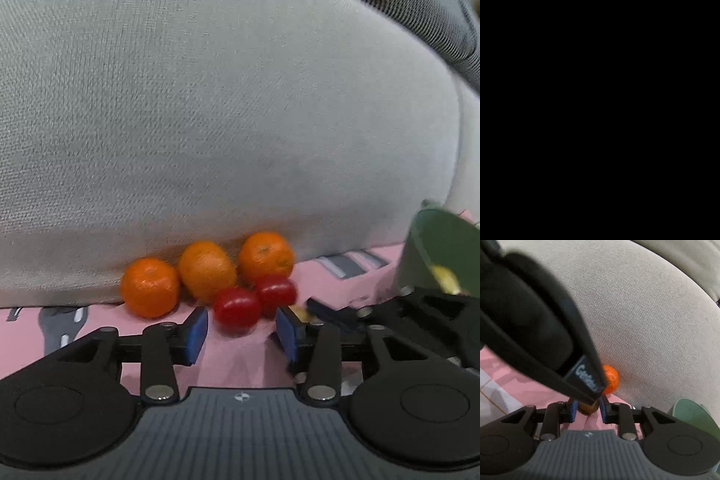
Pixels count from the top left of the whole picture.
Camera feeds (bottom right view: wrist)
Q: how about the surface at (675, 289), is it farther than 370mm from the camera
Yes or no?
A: No.
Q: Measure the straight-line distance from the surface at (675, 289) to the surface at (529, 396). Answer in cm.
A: A string stretched from the surface at (675, 289) to the surface at (529, 396) would measure 25.9cm.
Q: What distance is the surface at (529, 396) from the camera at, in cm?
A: The surface at (529, 396) is at a depth of 12.2cm.
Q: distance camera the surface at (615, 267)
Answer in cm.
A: The camera sees the surface at (615, 267) at a depth of 18.2cm.
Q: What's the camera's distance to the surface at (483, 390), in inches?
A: From where the picture was taken, the surface at (483, 390) is about 3.6in away.
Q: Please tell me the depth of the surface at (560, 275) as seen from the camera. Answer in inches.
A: Measured from the camera, the surface at (560, 275) is 7.4in away.
